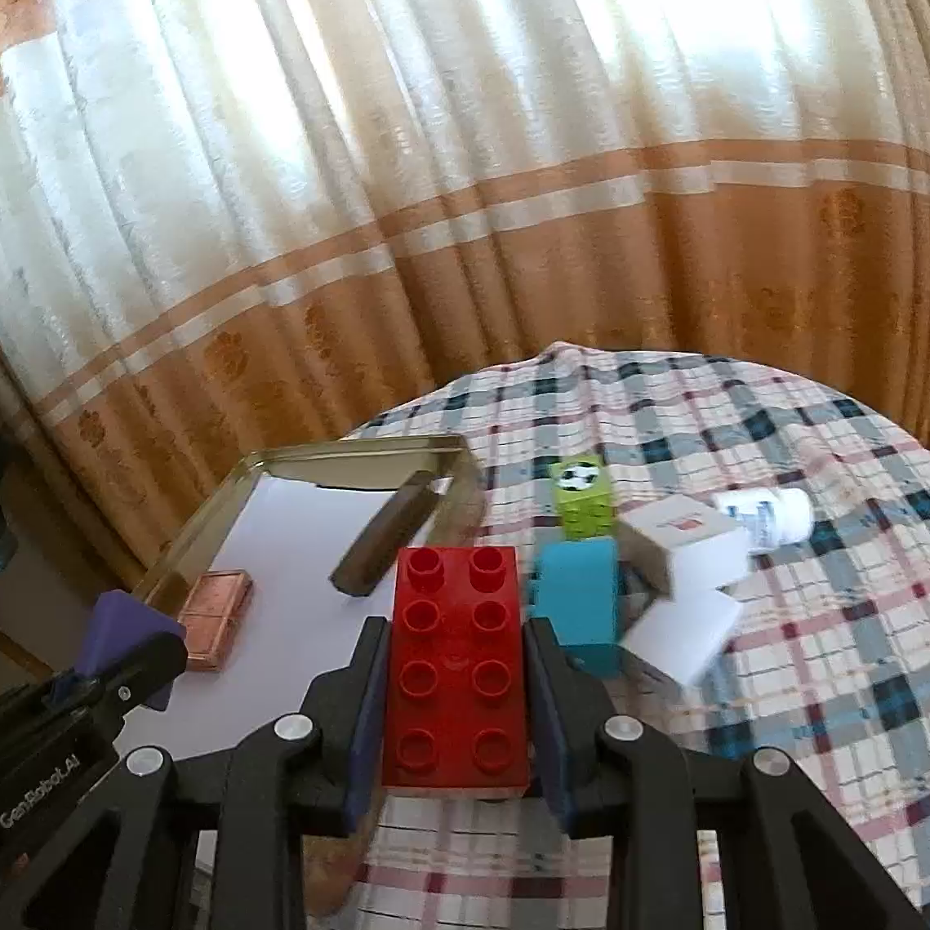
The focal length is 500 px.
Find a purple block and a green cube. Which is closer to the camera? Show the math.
Purple block: pixel (122, 623), depth ~ 15.9 cm
Green cube: pixel (580, 482), depth ~ 28.4 cm
Depths: 15.9 < 28.4
Closer: purple block
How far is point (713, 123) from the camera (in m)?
0.435
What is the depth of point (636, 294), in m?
0.525
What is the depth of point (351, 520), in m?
0.356
